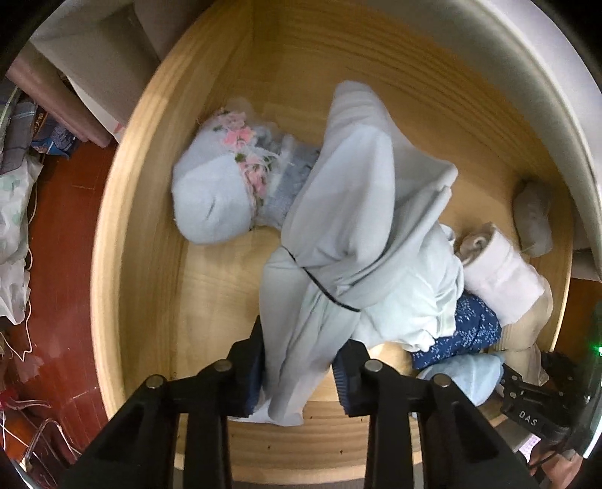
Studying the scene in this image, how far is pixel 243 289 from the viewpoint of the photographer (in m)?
0.14

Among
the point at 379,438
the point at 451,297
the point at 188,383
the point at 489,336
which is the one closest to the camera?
the point at 379,438

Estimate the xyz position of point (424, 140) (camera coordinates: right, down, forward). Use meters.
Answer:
(0.106, -0.098, 0.155)

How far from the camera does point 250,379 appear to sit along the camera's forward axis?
0.246 ft

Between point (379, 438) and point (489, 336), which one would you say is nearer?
point (379, 438)

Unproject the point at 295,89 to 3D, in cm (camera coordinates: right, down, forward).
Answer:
(-0.2, -12.4, 13.8)

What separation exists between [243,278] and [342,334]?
0.243 feet

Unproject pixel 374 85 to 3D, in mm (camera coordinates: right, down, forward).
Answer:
(63, -143, 144)

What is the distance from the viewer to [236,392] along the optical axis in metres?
0.07

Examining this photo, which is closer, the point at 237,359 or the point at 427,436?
the point at 427,436

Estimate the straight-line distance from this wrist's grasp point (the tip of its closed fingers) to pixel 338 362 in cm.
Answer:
4.8

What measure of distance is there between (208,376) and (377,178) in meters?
0.09

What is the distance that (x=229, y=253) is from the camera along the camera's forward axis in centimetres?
13.4

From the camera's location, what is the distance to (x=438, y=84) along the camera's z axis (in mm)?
137

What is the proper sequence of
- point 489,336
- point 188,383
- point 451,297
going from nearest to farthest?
point 188,383 → point 451,297 → point 489,336

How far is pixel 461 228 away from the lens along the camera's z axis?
0.17 meters

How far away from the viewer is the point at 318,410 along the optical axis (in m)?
0.15

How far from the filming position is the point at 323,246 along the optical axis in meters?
0.09

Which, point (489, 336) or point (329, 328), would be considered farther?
point (489, 336)

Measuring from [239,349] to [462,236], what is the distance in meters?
0.19

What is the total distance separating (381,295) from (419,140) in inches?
5.92

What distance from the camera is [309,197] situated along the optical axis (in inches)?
3.49

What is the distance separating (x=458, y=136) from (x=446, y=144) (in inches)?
0.90

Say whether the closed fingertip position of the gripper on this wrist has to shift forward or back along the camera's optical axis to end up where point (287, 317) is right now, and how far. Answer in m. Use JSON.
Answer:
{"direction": "back", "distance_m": 0.045}

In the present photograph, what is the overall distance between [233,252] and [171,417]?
97 millimetres

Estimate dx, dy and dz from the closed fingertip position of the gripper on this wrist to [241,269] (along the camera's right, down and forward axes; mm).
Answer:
(-34, -28, 5)

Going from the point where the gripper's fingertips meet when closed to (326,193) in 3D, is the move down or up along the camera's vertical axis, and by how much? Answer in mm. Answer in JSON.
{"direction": "up", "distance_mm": 59}
